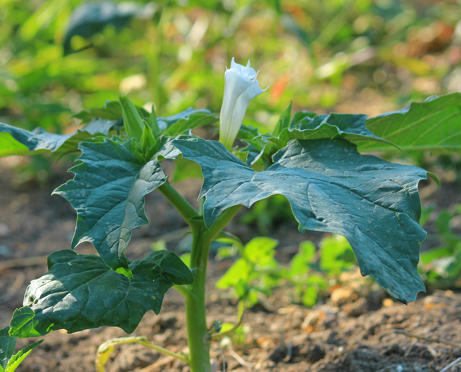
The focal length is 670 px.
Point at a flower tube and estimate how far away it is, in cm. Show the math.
Pixel: (236, 100)
Endpoints: (226, 147), (249, 60)
Size in the image = sqrt((249 - 226)^2 + (147 - 60)^2) = 90 px
Physical size: about 6.3 cm
Depth = focal length * physical size / size in the image = 670 * 6.3 / 90 = 46.9 cm
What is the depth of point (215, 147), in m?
0.433
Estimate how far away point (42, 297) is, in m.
0.421
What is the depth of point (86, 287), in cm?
43.3
